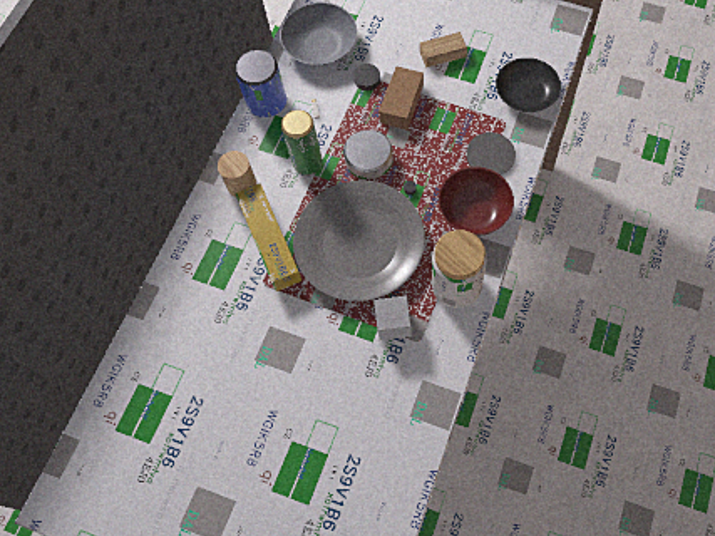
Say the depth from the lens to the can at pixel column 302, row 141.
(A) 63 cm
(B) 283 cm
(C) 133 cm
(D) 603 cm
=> (C)
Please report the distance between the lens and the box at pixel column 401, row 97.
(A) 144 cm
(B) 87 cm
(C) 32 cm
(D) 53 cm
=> (A)
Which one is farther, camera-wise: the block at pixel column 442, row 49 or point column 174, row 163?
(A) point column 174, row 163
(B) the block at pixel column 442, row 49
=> (A)
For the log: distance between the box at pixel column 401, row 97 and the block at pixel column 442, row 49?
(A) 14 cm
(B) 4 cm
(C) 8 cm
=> (A)
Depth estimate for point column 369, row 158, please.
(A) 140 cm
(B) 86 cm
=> (A)
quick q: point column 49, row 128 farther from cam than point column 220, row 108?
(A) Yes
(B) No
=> (B)
